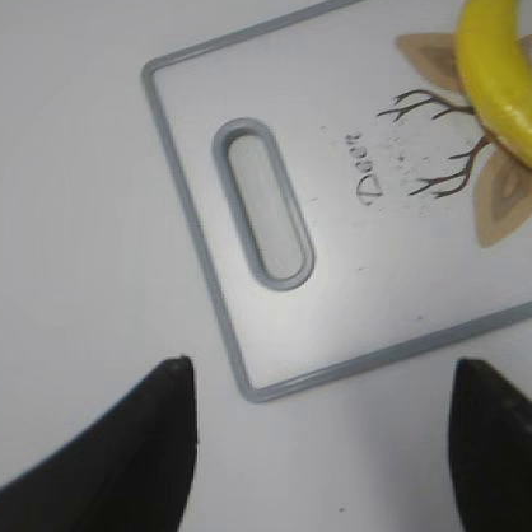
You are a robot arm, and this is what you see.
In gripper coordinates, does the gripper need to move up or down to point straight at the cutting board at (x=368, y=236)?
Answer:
down
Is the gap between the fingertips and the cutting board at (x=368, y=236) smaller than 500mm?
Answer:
yes
